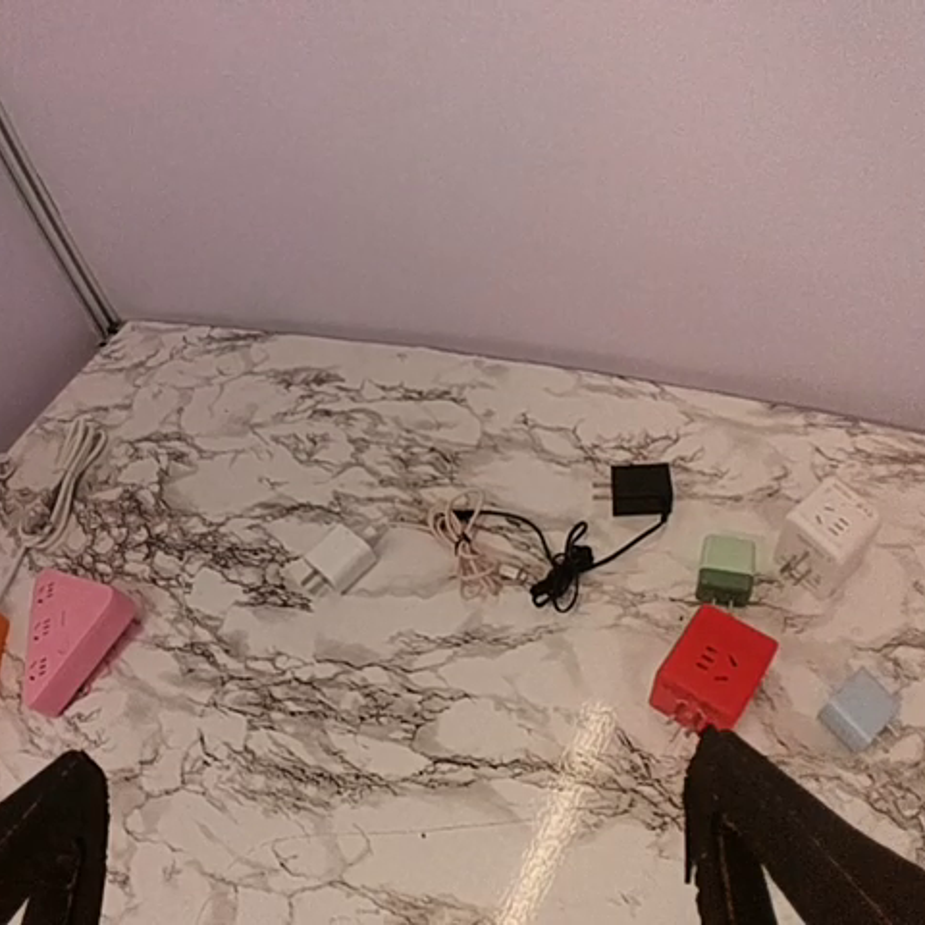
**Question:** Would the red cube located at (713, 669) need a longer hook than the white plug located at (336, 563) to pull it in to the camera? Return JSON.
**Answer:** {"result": "no"}

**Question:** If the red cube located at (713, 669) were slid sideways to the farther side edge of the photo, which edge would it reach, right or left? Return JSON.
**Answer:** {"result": "left"}

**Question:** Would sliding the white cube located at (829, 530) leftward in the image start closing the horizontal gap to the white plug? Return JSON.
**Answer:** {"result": "yes"}

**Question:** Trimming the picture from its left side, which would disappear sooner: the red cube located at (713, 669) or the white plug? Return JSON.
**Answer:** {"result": "the white plug"}

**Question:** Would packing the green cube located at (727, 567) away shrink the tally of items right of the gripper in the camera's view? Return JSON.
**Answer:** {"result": "yes"}

